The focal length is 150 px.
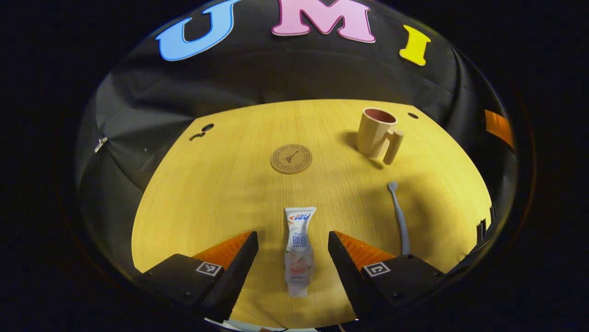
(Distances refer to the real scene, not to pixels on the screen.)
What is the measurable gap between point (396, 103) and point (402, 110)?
3.09 inches

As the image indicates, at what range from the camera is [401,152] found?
308 mm

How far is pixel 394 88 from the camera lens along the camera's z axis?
43.9 cm

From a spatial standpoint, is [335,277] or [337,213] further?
[337,213]

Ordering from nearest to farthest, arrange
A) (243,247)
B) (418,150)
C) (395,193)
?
(243,247)
(395,193)
(418,150)

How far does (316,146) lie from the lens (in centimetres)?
33.4

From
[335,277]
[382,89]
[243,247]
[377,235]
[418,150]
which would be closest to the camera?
[243,247]

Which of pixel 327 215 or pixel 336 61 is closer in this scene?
pixel 327 215

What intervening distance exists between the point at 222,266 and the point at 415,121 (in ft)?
2.37

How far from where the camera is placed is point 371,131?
25.2cm

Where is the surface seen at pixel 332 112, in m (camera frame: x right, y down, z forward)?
(0.135, -0.225, 0.468)

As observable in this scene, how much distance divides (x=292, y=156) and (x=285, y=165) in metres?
0.03

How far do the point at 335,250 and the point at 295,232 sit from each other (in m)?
0.08

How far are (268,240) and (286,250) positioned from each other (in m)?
0.04

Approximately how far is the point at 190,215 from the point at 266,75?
512 mm

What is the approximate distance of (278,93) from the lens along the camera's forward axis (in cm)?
48.9

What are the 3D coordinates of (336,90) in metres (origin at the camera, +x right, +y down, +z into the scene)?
(0.165, -0.352, 0.490)

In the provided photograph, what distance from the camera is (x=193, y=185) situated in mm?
270

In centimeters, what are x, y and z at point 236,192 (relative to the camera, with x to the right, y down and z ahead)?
(-10.7, 4.8, 25.4)

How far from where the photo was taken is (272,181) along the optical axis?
269 mm

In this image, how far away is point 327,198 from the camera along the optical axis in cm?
23.8

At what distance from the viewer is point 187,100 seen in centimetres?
40.8

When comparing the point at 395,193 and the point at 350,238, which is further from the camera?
the point at 395,193
